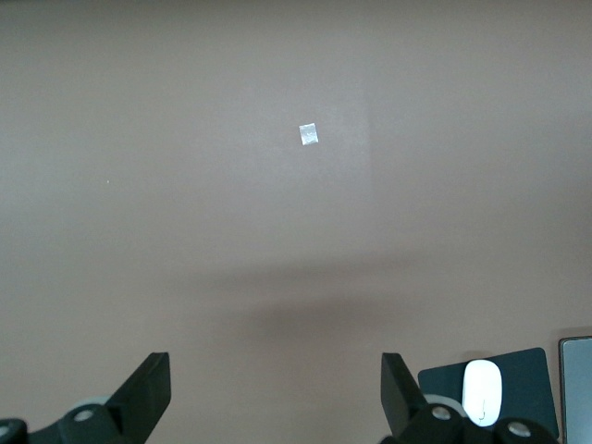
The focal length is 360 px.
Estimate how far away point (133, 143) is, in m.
0.566
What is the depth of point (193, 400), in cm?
60.5
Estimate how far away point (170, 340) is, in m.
0.596
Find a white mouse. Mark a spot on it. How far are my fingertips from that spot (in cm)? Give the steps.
Where the fingertips would meet: at (276, 361), depth ≈ 16.4 cm
White mouse: at (481, 391), depth ≈ 55.6 cm
Forward = object depth - fingertip depth = 55.6 - 16.4 = 39.2 cm
Right of the fingertips ≈ 29.6 cm
Down from the fingertips ≈ 19.7 cm
Distance = √(forward² + right² + down²) = √(39.2² + 29.6² + 19.7²) = 52.9 cm
